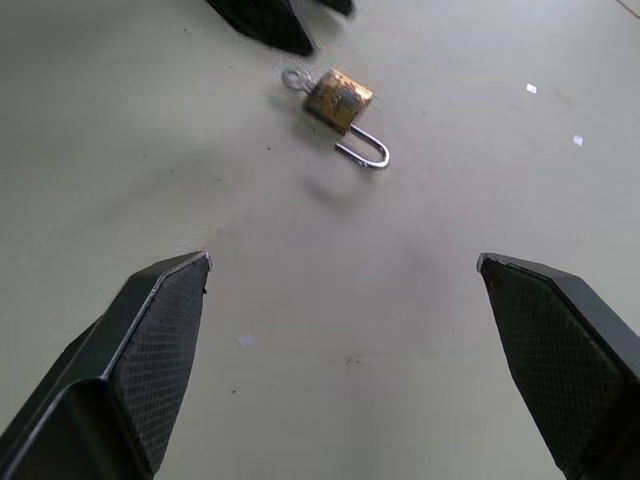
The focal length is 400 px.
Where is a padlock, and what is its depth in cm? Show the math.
Position in the image: (336, 100)
Opposite edges: (328, 124), (370, 91)
Apparent size = √((370 − 328)² + (124 − 91)²) = 53 px
Actual size ≈ 2.5 cm
Depth = focal length × actual size ÷ apparent size = 400 × 2.5 ÷ 53 = 18.9 cm
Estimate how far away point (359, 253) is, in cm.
15.0
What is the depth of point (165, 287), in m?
0.073
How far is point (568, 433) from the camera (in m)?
0.067
